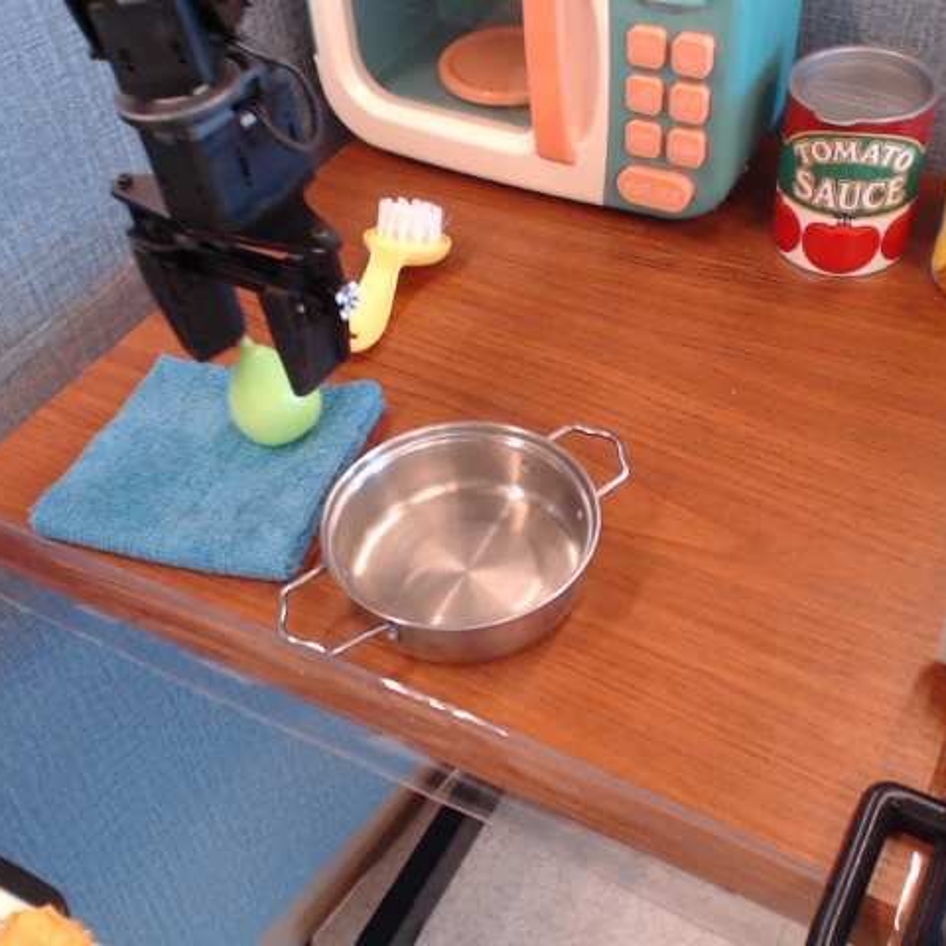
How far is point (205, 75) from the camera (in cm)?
36.9
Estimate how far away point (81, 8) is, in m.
0.36
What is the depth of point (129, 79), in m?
0.37
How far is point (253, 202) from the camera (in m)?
0.40
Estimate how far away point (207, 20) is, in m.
0.37
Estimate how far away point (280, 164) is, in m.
0.41
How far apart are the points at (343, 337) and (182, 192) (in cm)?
7.5
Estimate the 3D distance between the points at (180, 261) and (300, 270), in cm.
6.4
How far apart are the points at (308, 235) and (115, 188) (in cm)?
9.0
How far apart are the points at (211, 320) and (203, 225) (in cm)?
6.2
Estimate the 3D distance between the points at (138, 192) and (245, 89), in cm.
6.7
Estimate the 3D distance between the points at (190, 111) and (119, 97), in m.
0.03
